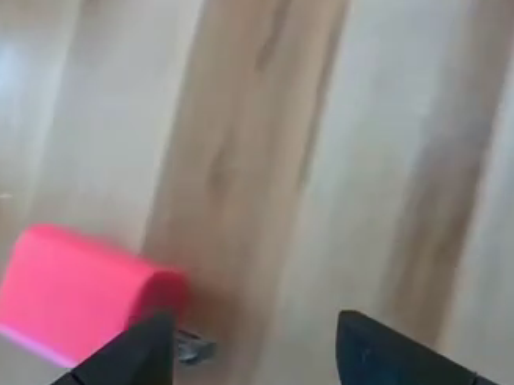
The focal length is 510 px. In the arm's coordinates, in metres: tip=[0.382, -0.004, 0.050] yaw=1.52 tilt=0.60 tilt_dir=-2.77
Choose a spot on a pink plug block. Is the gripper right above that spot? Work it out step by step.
Pink plug block: pixel (80, 288)
Where the gripper would land: (277, 344)
Error right in the image ≈ -0.044 m
Error up in the image ≈ 0.013 m
Image right, in the arm's axes = (cos(yaw), sin(yaw)) = (cos(1.52), sin(1.52)) = (0.051, 0.999)
Image up, in the arm's axes = (-sin(yaw), cos(yaw)) = (-0.999, 0.051)
Move = error right * image right + error up * image up = -0.044 * (0.051, 0.999) + 0.013 * (-0.999, 0.051) = (-0.015, -0.043) m
Target = tip + move = (0.382, -0.004) + (-0.015, -0.043) = (0.367, -0.047) m
Distance to move = sqrt((-0.015)^2 + (-0.043)^2) = 0.046 m
Lined up (within 0.02 m)? 0.046 >= 0.02, so no
